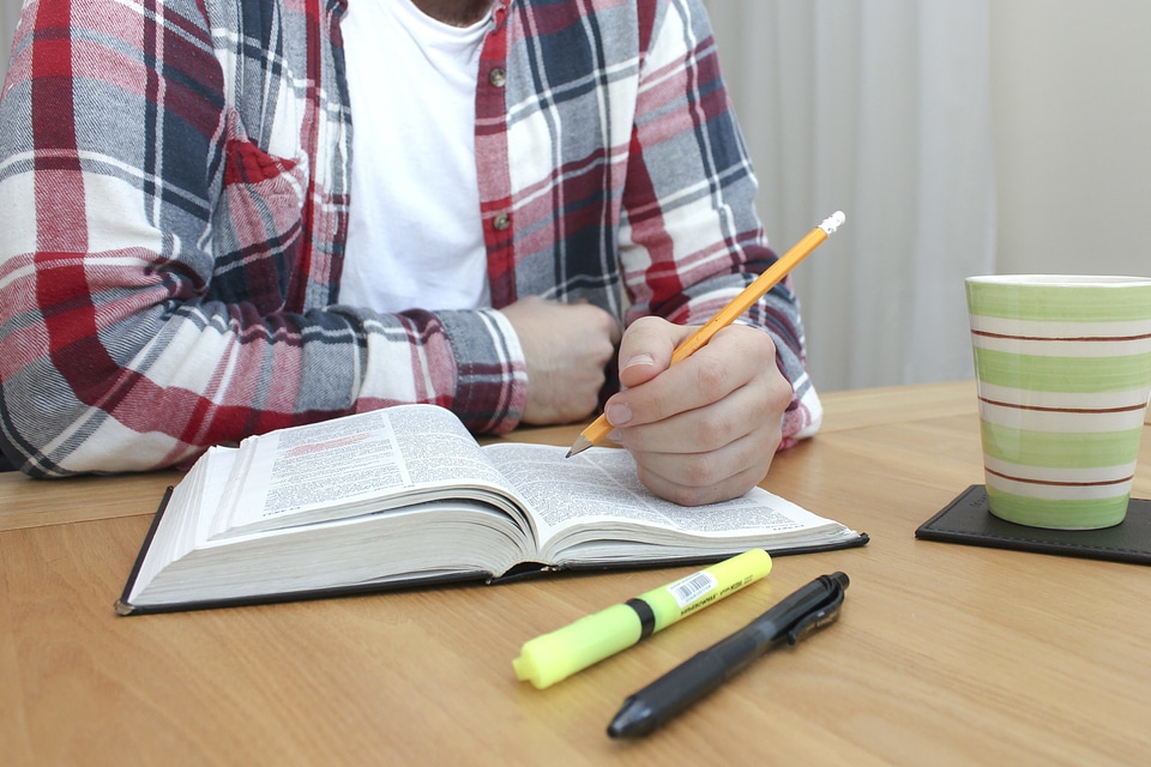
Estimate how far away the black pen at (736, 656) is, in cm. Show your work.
Opposite edges: (607, 732), (849, 585)
True size across the line of sight ≈ 10.9 cm
Size in pixels = √((849 - 607)² + (732 - 585)²) = 283 px
Focal length ≈ 900 px
Distance from the camera = focal length · true size / size in pixels = 900 · 10.9 / 283 = 34.7 cm
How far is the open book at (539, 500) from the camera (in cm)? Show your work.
Opposite edges: (120, 603), (865, 537)
True size across the line of sight ≈ 38.3 cm
Size in pixels = √((865 - 120)² + (603 - 537)²) = 748 px
Distance from the camera = focal length · true size / size in pixels = 900 · 38.3 / 748 = 46.1 cm
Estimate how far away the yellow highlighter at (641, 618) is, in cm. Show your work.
Opposite edges: (514, 675), (765, 550)
True size across the line of sight ≈ 11.5 cm
Size in pixels = √((765 - 514)² + (675 - 550)²) = 280 px
Distance from the camera = focal length · true size / size in pixels = 900 · 11.5 / 280 = 37.0 cm
